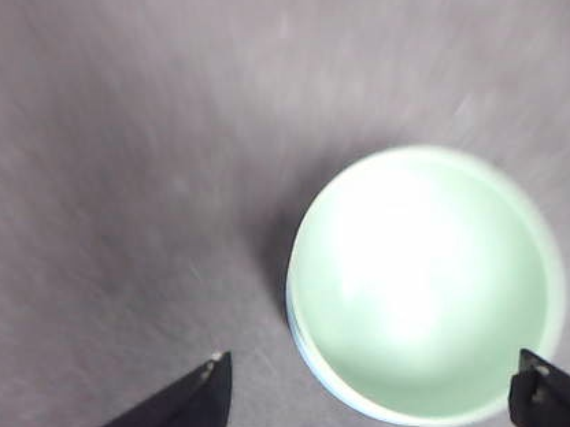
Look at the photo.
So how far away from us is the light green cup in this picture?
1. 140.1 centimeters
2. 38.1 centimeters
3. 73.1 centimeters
2. 38.1 centimeters
